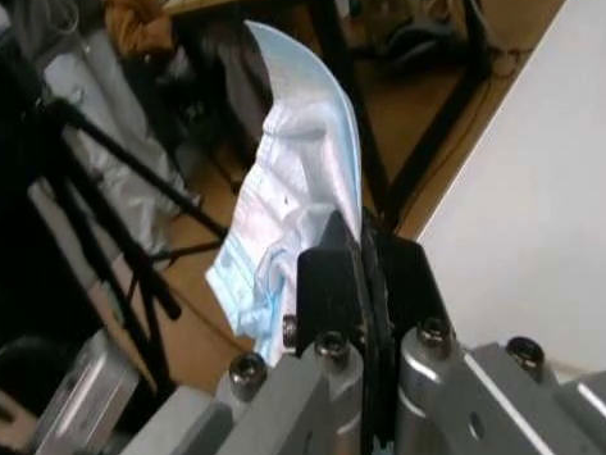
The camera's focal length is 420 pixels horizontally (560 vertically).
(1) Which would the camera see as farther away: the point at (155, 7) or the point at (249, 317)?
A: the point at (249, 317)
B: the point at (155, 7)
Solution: B: the point at (155, 7)
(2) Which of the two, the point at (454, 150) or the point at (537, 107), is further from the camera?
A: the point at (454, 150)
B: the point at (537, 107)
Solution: A: the point at (454, 150)
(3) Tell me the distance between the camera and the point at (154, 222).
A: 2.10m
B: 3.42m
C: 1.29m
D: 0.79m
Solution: A: 2.10m
